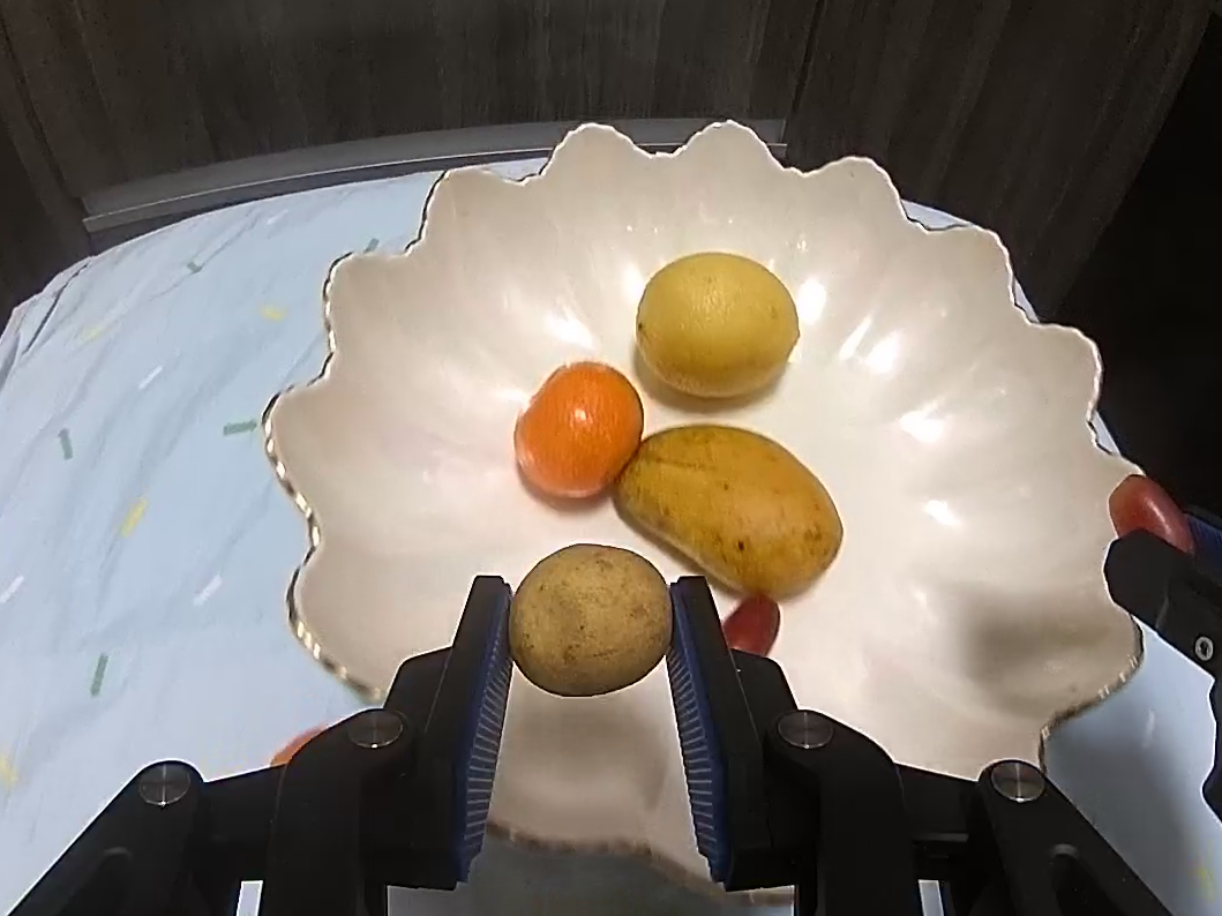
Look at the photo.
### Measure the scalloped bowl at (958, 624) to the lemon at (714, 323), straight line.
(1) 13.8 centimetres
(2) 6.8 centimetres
1

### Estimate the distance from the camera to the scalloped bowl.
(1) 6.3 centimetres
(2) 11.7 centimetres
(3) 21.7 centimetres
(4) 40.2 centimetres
3

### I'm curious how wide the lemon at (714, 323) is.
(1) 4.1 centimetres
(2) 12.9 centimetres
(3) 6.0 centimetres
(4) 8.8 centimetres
3

